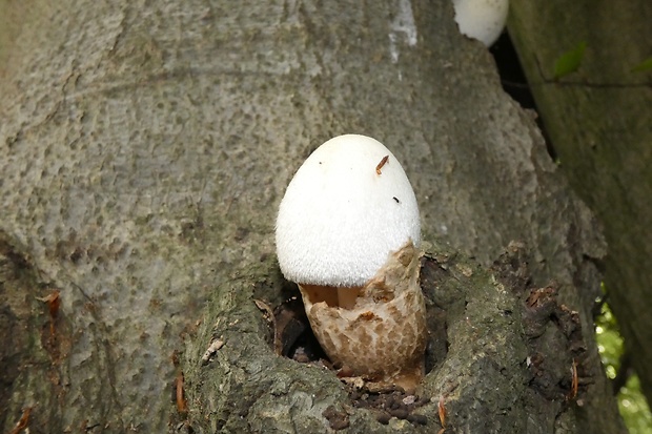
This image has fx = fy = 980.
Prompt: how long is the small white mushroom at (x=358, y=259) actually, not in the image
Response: 9.1 cm, roughly.

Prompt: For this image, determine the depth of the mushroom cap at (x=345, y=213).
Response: The mushroom cap at (x=345, y=213) sits about 34.6 cm away.

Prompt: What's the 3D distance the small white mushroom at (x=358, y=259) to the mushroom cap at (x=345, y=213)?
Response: approx 1.7 cm

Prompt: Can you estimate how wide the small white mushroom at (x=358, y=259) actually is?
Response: 5.0 cm

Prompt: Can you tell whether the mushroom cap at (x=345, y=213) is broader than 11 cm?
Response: No.

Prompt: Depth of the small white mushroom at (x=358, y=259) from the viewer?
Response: The camera is 34.9 cm from the small white mushroom at (x=358, y=259).

